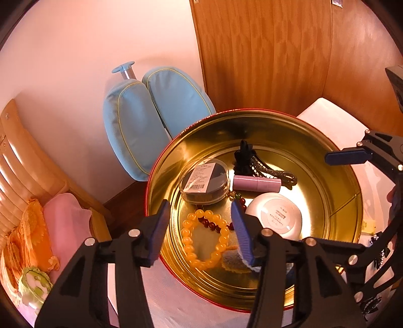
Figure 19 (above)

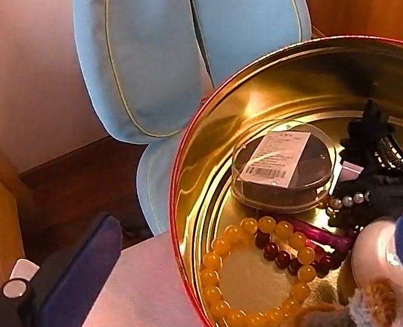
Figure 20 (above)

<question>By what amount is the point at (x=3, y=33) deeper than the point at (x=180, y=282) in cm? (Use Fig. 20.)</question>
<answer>Approx. 50.8 centimeters</answer>
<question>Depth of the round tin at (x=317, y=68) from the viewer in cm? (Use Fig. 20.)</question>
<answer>Approx. 24.6 centimeters</answer>
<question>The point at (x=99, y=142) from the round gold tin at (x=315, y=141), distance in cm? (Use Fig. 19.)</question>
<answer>Approx. 95.7 centimeters</answer>
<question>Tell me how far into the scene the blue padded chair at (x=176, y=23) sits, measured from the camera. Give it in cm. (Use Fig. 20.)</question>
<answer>Approx. 53.2 centimeters</answer>
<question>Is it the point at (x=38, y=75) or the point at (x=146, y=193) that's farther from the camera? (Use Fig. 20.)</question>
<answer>The point at (x=38, y=75)</answer>
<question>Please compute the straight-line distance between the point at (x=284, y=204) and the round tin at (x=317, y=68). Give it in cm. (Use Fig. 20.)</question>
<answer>Approx. 10.9 centimeters</answer>
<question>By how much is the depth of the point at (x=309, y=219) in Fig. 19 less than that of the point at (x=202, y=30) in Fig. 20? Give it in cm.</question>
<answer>39.1 centimeters</answer>
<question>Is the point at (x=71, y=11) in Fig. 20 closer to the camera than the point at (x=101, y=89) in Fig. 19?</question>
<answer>No</answer>
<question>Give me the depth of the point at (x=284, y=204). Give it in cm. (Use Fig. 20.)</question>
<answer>Approx. 22.1 centimeters</answer>
